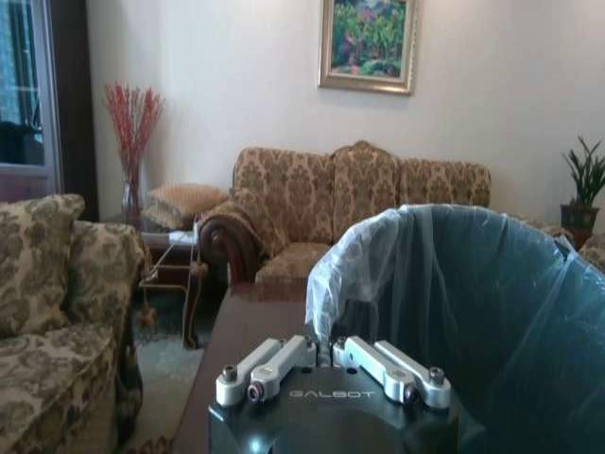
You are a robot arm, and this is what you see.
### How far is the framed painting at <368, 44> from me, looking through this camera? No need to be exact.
258 centimeters

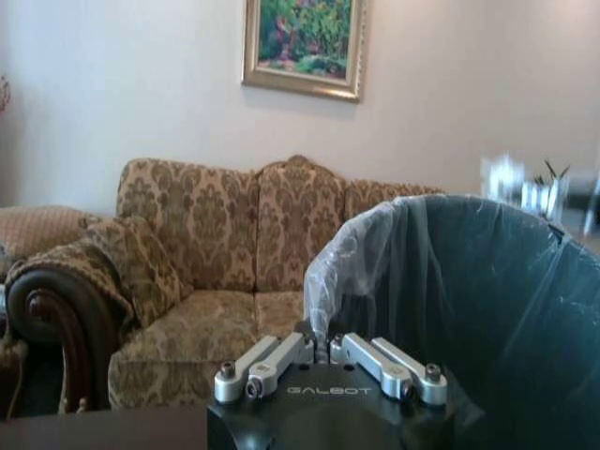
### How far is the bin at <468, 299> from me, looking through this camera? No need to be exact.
30 centimeters

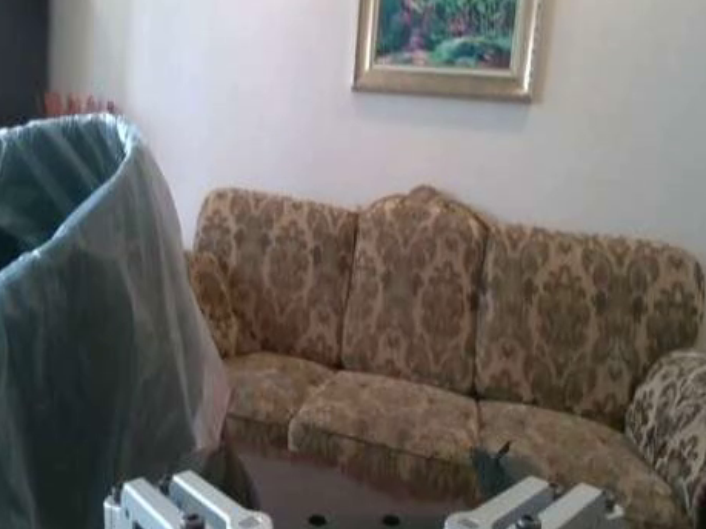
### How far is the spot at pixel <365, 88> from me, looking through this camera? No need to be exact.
243 centimeters

